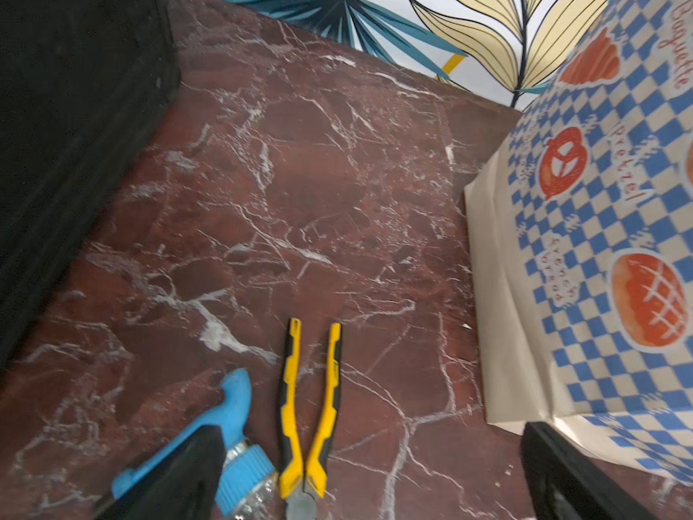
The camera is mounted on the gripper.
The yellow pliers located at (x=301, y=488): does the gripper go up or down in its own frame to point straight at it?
Down
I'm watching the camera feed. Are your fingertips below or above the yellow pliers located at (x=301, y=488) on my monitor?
Above
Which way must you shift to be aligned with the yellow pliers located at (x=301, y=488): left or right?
Left
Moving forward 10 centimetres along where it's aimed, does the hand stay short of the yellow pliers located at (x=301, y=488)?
No
